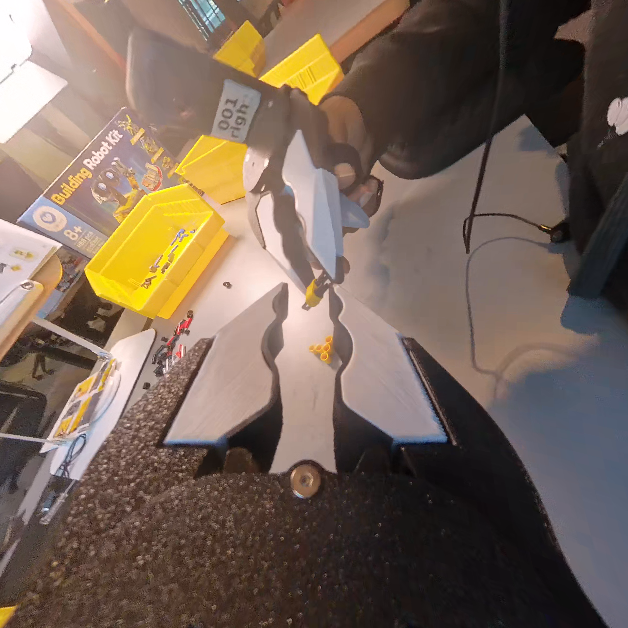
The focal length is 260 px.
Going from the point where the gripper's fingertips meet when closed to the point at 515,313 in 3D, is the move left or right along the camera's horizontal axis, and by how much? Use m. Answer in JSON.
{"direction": "right", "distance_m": 0.128}

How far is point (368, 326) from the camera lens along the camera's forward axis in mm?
102

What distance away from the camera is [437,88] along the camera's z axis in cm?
24.5

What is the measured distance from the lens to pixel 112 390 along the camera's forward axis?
1.373ft

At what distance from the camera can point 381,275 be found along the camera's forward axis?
0.24 m

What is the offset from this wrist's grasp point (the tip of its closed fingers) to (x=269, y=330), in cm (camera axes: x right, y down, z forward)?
(-1.7, 2.1, -5.4)

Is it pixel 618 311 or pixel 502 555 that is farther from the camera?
pixel 618 311

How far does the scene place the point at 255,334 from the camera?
9.7 centimetres

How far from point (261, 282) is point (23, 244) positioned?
0.34 meters

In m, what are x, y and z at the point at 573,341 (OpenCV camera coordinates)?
(0.143, 0.015, 0.145)

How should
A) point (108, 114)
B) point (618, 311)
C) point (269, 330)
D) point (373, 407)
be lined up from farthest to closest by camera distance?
point (108, 114) → point (618, 311) → point (269, 330) → point (373, 407)

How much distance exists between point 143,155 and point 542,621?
816mm

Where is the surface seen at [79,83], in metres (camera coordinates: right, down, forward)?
(-0.481, -0.474, 0.541)

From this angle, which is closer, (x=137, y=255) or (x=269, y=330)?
(x=269, y=330)

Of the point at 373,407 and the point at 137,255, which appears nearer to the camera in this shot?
the point at 373,407

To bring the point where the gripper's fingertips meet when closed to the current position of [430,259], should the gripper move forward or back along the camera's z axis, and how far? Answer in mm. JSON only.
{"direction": "forward", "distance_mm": 69}

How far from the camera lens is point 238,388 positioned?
7.6cm

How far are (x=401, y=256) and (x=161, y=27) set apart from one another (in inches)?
179.97

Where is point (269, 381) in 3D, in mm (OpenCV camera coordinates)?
(-13, 20, 79)

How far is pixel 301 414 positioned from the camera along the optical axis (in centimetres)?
21.8

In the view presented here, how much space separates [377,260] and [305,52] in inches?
17.14

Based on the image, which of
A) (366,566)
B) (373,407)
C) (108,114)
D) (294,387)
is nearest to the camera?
(366,566)

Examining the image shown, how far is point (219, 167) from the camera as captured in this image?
1.545 ft

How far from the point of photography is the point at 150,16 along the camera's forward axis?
287.8 centimetres

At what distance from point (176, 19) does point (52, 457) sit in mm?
4695

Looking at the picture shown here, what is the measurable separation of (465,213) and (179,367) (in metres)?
0.24

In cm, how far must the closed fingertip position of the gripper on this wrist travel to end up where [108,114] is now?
74.1
